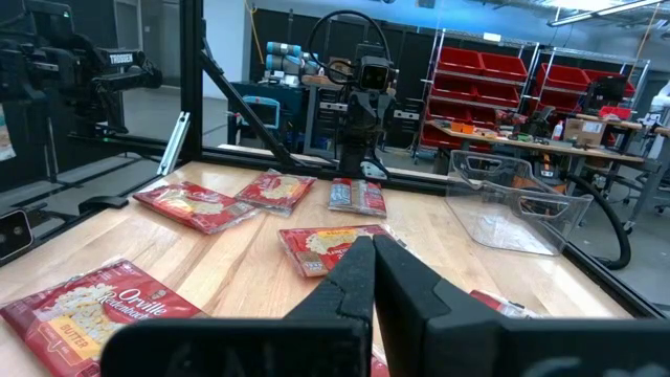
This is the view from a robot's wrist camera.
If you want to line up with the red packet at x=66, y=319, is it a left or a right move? Left
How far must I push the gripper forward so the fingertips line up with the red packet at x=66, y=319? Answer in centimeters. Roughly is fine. Approx. 13 cm
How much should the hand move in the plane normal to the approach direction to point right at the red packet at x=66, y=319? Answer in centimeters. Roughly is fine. Left 23 cm, down 14 cm
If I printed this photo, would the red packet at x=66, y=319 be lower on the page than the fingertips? Yes
